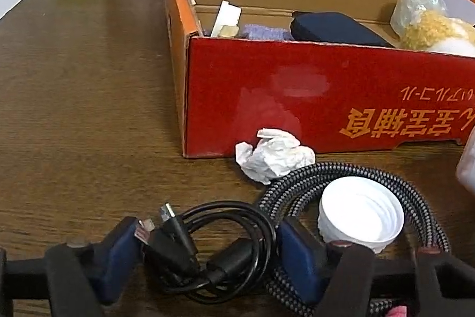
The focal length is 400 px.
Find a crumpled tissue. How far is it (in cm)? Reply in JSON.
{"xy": [273, 155], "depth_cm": 18.9}
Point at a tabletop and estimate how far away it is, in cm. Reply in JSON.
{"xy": [27, 118], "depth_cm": 23.7}
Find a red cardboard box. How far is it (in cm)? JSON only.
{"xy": [321, 96], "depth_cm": 19.8}
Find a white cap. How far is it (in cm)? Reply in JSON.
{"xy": [362, 216], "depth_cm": 16.8}
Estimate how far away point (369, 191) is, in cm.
18.0
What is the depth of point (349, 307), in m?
0.071
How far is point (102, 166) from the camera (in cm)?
20.7
